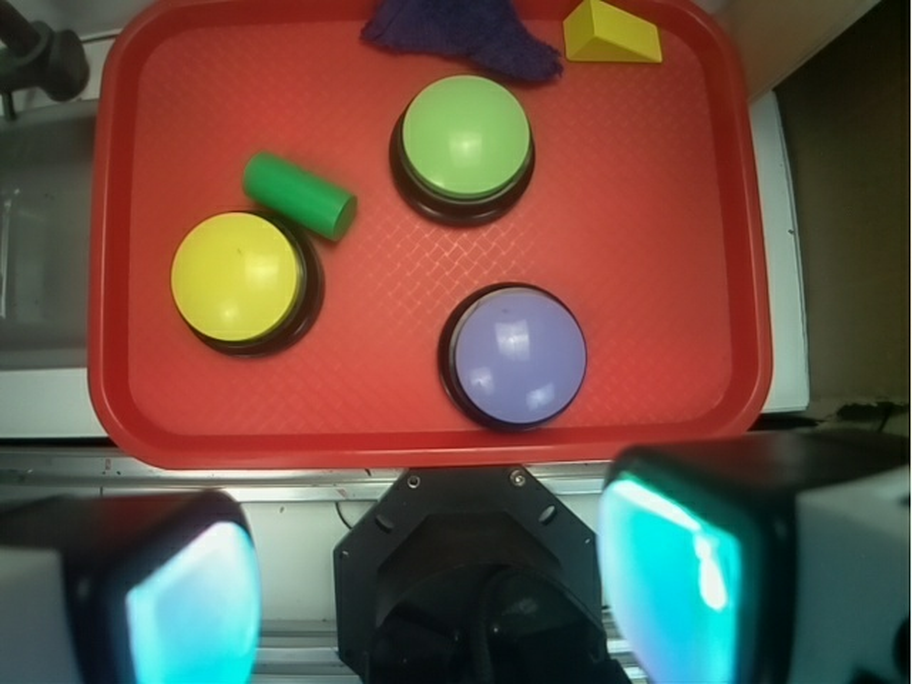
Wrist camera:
Input: What's the distance to the green button @ (466,136) from the camera position? Reply in plain English.
Output: The camera's distance to the green button @ (466,136) comes out to 25.5 cm.
Input: Would you say the green button @ (466,136) is wider than 17 cm?
Output: no
